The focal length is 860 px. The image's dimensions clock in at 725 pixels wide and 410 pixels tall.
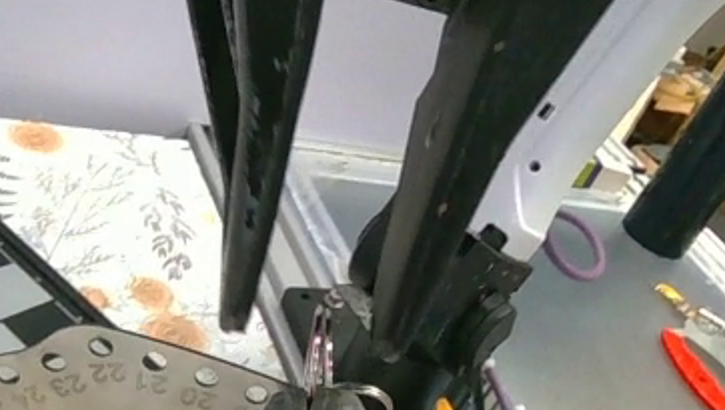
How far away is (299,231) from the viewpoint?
652 mm

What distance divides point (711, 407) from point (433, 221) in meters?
0.61

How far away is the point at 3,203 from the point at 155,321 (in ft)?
0.45

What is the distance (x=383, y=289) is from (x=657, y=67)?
1.009 feet

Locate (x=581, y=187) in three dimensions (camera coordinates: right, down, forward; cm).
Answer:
(23.4, -1.7, 93.9)

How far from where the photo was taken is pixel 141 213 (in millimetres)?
606

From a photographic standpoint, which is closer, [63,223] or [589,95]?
[589,95]

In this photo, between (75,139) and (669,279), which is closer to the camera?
(75,139)

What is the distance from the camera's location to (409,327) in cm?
15.0

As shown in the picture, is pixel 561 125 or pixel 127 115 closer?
pixel 561 125

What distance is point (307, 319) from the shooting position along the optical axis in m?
0.56

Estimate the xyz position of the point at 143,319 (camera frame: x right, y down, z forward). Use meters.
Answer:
(-0.135, 0.070, 0.520)

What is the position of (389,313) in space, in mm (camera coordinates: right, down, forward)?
(5, 19, 149)

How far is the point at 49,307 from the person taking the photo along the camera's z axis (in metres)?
0.47

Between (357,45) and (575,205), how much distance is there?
29.7 centimetres

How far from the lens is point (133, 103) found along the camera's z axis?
710 millimetres

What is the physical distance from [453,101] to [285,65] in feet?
0.10

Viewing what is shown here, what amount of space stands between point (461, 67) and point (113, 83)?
59.1 centimetres

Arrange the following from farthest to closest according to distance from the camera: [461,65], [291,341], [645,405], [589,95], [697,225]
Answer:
[697,225], [645,405], [291,341], [589,95], [461,65]

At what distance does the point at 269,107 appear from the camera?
13.3cm

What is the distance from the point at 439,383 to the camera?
0.49 meters

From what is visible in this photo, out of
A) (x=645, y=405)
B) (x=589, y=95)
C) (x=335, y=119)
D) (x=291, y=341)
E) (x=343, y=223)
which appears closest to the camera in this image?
(x=589, y=95)

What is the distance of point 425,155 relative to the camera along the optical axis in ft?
0.51
